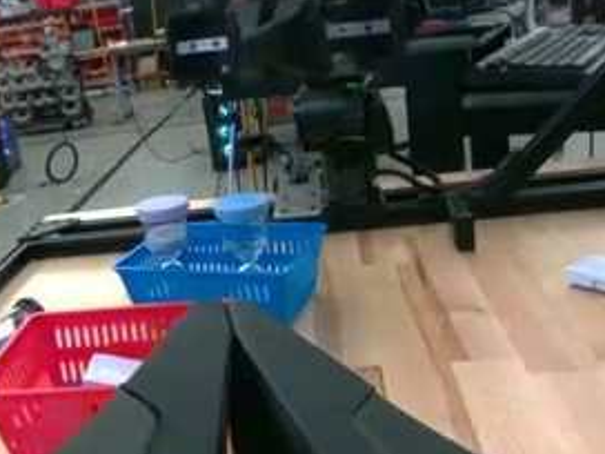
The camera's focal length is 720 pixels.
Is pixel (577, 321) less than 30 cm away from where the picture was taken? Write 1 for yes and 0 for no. 0
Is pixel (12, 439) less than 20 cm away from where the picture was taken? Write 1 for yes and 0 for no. 0
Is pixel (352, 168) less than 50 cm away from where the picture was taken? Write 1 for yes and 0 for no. 0
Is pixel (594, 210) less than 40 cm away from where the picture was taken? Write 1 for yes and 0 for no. 0
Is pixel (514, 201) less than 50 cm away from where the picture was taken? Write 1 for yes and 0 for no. 0
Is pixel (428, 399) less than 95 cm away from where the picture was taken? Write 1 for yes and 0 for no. 1
